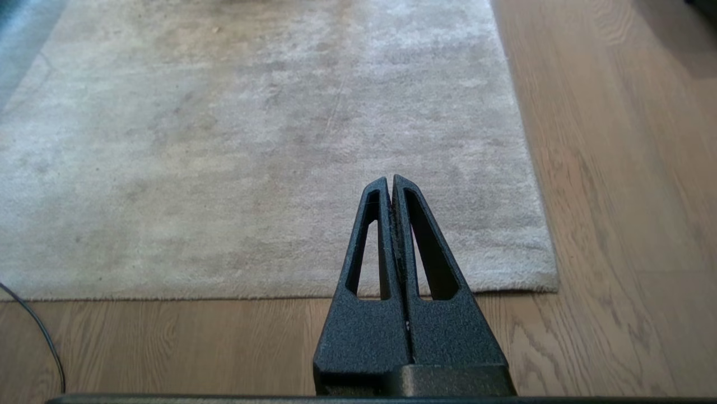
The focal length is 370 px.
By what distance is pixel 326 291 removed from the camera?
28.01 inches

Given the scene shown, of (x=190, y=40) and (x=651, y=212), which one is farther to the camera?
(x=190, y=40)

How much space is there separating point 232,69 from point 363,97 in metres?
0.399

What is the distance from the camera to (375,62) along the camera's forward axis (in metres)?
0.990

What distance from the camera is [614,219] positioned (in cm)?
73.6

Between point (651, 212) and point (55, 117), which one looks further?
point (55, 117)

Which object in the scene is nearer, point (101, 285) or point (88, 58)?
point (101, 285)

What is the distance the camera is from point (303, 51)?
103.6 cm

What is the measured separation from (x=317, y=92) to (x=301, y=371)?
26.32 inches

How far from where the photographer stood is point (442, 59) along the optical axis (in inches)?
38.31

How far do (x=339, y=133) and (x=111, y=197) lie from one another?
0.578m

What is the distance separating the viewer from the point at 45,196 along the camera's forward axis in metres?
0.907

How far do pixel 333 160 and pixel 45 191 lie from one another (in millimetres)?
743

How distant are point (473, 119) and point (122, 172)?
2.896 feet

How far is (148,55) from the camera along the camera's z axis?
3.619 feet

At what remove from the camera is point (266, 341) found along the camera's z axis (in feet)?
2.261

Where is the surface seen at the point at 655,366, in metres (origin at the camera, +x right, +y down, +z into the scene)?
(0.498, 0.266, 0.609)

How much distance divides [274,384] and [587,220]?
68.9 cm

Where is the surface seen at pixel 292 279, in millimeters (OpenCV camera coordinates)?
(-136, 143, 733)

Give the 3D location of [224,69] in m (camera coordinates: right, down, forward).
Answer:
(-0.386, -0.395, 1.038)

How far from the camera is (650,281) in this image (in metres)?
0.672

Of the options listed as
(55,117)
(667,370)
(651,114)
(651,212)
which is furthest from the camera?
(55,117)

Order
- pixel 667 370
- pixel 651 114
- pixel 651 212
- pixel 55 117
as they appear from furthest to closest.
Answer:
1. pixel 55 117
2. pixel 651 114
3. pixel 651 212
4. pixel 667 370
